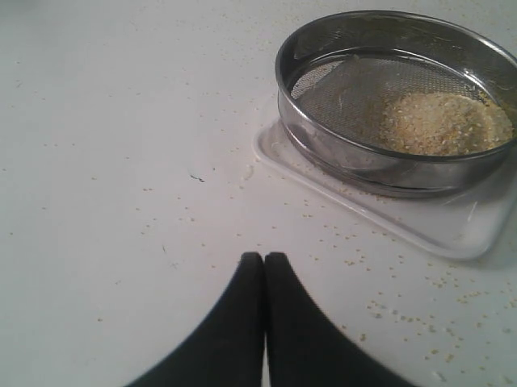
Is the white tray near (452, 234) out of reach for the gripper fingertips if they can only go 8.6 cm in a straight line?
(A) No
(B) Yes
B
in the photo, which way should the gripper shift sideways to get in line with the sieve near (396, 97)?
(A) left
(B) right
B
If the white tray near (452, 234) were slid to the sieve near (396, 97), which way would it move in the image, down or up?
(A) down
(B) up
B
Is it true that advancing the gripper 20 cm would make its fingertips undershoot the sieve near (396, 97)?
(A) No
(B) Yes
B
